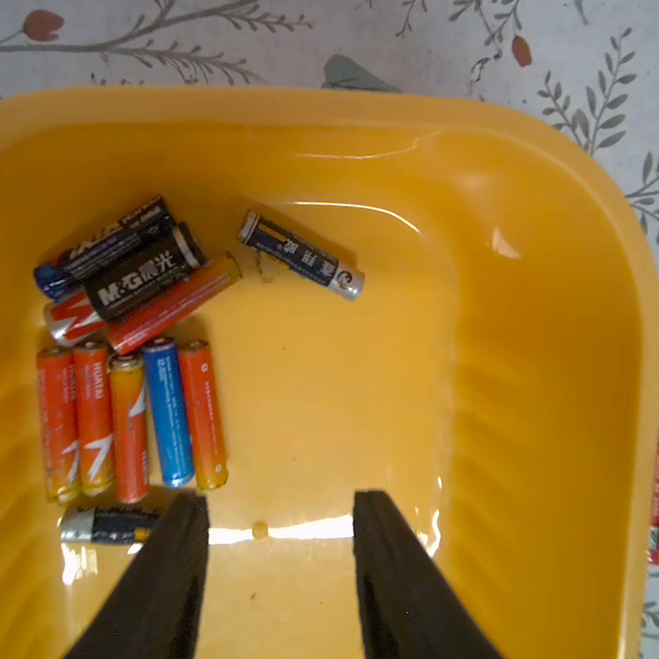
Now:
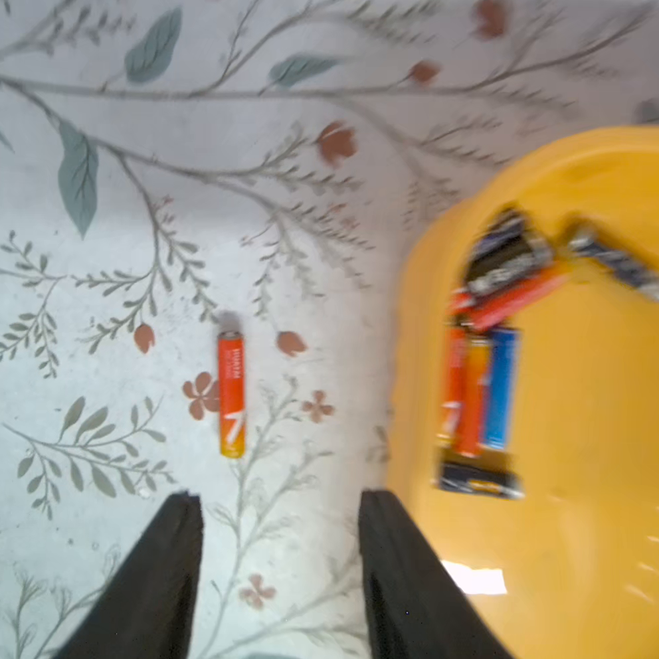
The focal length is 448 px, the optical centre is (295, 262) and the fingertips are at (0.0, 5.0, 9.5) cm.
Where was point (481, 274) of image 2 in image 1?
[107, 283]
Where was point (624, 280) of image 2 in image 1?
[311, 275]
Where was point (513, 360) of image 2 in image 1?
[176, 380]
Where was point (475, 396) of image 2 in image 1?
[129, 430]
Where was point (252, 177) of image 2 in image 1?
out of view
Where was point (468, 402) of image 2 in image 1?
[120, 438]
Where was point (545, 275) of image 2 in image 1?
[199, 277]
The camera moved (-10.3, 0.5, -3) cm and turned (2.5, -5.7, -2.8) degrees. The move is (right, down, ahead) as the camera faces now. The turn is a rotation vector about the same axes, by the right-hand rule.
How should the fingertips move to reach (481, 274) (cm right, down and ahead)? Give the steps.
In image 1: (107, 283)
Lens distortion: small
With the camera's turn undone = (107, 283) rotated by (-2.5, 5.7, 2.8) degrees = (156, 294)
Shift in x = 156 - 481 = -325 px
Pixels from centre = 156 - 295 = -139 px
Depth = (focal length * move right - pixels from centre * move ahead) / shift = (448 * (-10.3) - (-139) * (-3)) / (-325) = (-4614.4 - 417) / (-325) = -5031.4 / (-325) = 15.5 cm
Right of the camera = (x - centre x) * depth / focal length = (481 - 295) * 15.5 / 448 = 6.4 cm
Down from the camera = (y - centre y) * depth / focal length = (274 - 262) * 15.5 / 448 = 0.4 cm
From the fingertips = (right, down, depth) - fingertips = (6.4, 0.4, 15.5) - (0.0, 5.0, 9.5) = (6.4, -4.6, 6.0) cm
Between the fingers? no
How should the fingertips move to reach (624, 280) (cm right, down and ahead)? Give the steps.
In image 1: (311, 275)
Lens distortion: small
With the camera's turn undone = (311, 275) rotated by (-2.5, 5.7, 2.8) degrees = (355, 297)
Shift in x = 355 - 624 = -269 px
Pixels from centre = 355 - 295 = 60 px
Depth = (focal length * move right - pixels from centre * move ahead) / shift = (448 * (-10.3) - 60 * (-3)) / (-269) = (-4614.4 - (-180)) / (-269) = -4434.4 / (-269) = 16.5 cm
Right of the camera = (x - centre x) * depth / focal length = (624 - 295) * 16.5 / 448 = 12.1 cm
Down from the camera = (y - centre y) * depth / focal length = (280 - 262) * 16.5 / 448 = 0.7 cm
From the fingertips = (right, down, depth) - fingertips = (12.1, 0.7, 16.5) - (0.0, 5.0, 9.5) = (12.1, -4.3, 7.0) cm
Between the fingers? no
